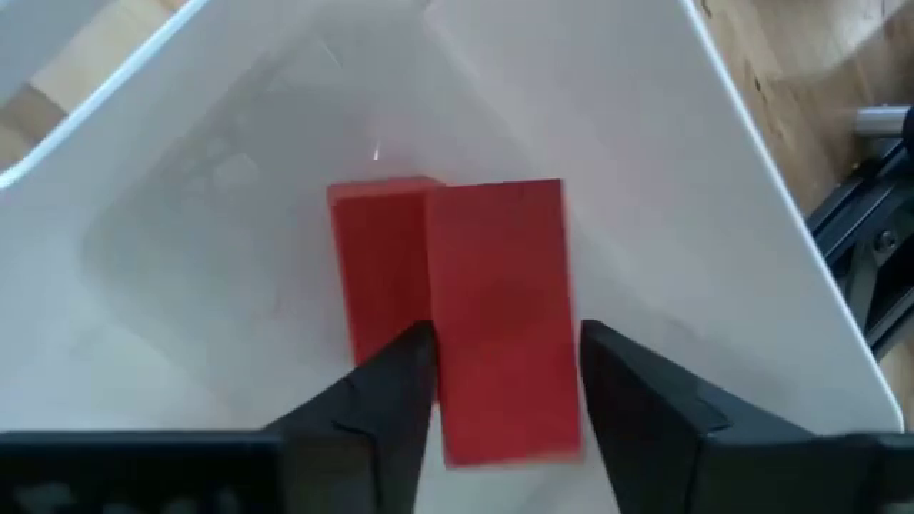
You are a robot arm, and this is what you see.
How much lateral travel brings the tool tip in line with the red block at (499, 309)?
0.4 centimeters left.
Find how much the red block at (499, 309) is above or below the end effector axis, per the wrist camera.
1.3 centimeters up.
